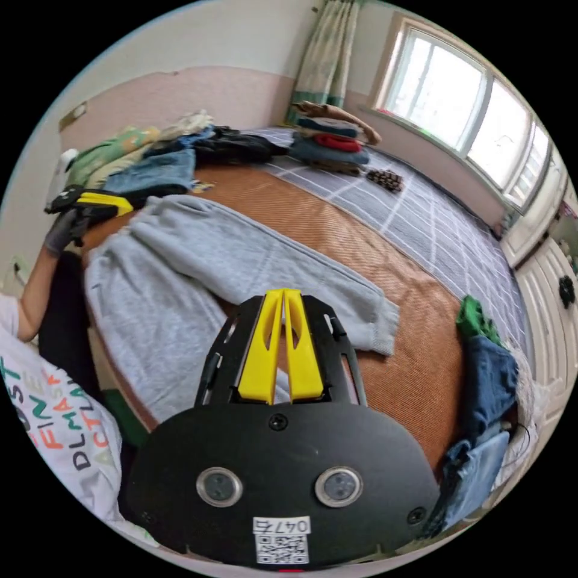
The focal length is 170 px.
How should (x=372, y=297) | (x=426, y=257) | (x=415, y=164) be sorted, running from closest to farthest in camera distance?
(x=372, y=297) < (x=426, y=257) < (x=415, y=164)

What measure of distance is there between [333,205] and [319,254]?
1.029 ft

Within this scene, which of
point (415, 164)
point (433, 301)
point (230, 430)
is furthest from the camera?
point (415, 164)

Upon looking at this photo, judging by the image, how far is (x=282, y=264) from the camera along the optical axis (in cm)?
40.1

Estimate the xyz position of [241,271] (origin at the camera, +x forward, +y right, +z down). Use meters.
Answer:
(0.357, -0.109, -0.045)

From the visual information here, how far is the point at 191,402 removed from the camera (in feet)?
0.745

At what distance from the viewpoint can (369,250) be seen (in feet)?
1.660

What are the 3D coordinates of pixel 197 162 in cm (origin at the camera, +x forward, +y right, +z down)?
(63.8, -48.2, -66.8)

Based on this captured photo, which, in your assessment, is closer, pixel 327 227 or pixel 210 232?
pixel 210 232

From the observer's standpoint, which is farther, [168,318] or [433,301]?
[433,301]

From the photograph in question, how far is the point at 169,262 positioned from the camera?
325 millimetres

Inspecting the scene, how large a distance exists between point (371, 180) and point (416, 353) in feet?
3.279

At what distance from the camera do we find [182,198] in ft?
1.333

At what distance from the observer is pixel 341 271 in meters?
0.406

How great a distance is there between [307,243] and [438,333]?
19.22 inches

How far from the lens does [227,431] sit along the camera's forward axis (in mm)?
41

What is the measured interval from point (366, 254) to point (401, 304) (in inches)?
7.35

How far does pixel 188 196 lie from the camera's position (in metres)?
0.416

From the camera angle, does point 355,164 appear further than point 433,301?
Yes

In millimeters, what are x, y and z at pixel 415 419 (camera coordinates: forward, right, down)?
(264, 295, 301)

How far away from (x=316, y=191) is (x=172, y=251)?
0.584m

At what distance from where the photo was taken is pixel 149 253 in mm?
330

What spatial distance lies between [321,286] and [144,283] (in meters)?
0.414
